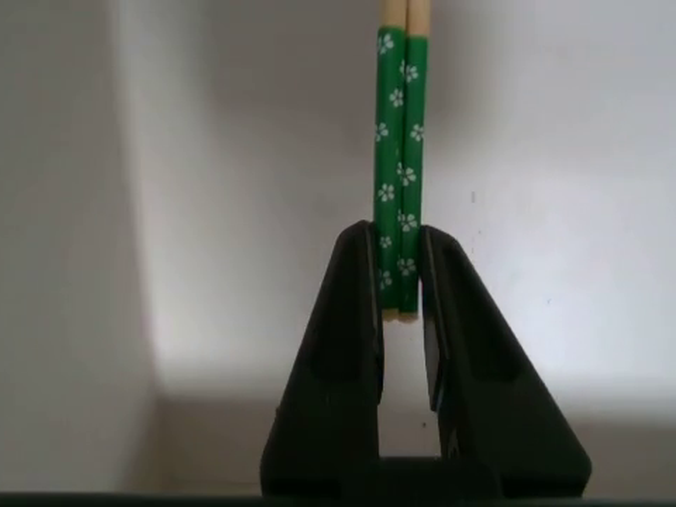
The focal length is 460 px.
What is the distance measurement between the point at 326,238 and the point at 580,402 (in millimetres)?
152

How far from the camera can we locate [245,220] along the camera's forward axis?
0.205 metres

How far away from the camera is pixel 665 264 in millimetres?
197

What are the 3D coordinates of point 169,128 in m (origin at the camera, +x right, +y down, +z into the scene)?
(-0.068, -0.051, 0.191)

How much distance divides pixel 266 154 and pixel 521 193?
109 mm

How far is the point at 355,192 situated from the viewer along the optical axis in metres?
0.196

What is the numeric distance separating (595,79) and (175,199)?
0.179 meters

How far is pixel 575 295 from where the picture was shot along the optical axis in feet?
0.673

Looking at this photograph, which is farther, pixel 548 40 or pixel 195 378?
pixel 195 378

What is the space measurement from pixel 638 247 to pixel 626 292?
2.2cm

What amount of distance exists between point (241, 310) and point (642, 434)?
8.50 inches

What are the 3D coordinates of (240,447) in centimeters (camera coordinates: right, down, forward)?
(-5.3, 10.5, 25.2)

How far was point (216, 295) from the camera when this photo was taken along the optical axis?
21.9cm

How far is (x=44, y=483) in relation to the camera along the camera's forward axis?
0.162 metres

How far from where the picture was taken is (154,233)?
8.17 inches

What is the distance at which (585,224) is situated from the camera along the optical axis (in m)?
0.194

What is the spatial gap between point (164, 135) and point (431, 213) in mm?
116

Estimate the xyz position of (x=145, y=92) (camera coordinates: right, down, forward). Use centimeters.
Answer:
(-7.6, -6.4, 18.5)

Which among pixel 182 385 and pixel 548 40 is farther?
pixel 182 385

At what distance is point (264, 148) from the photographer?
0.631ft
